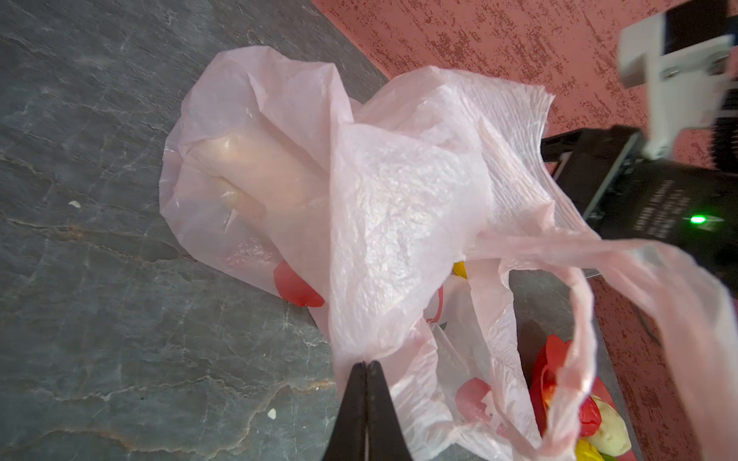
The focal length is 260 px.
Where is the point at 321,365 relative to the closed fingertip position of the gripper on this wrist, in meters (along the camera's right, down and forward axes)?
(-0.038, 0.059, 0.130)

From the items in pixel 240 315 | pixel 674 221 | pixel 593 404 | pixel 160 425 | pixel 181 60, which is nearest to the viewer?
pixel 674 221

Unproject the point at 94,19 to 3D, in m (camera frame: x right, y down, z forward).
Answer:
(-0.240, -0.174, 0.229)

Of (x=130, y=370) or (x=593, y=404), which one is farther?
(x=593, y=404)

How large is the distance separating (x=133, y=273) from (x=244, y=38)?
0.299 m

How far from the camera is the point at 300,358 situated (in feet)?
0.711

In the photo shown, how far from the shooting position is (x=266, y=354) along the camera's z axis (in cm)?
20.4

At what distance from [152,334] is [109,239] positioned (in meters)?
0.068

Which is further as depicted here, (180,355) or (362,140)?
(180,355)

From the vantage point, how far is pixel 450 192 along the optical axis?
0.338 feet

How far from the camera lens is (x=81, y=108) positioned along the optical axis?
0.643ft

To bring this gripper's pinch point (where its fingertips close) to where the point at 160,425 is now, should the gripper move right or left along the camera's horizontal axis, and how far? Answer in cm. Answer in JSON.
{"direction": "left", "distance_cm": 12.3}

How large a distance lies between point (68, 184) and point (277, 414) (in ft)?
0.680

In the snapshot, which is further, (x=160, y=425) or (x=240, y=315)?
(x=240, y=315)

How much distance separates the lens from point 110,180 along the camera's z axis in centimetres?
18.9

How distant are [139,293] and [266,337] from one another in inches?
3.54

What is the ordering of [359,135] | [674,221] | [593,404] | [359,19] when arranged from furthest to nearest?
[359,19], [593,404], [674,221], [359,135]

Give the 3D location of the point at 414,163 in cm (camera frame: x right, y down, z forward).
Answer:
(1.7, -2.2, 9.4)

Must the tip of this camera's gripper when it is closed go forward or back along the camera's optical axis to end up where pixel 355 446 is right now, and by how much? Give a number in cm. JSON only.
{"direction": "back", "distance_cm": 3.3}

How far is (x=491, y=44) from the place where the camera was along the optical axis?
480 mm

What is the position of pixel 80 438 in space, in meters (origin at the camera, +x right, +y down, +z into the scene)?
(-0.151, 0.103, 0.137)

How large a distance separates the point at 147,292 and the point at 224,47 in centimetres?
27.2

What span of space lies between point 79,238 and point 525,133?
0.265 meters

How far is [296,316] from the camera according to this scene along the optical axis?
0.229 m

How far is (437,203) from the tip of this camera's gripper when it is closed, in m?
0.067

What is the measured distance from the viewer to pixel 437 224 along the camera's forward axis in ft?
0.334

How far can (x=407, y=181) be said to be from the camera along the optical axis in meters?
0.094
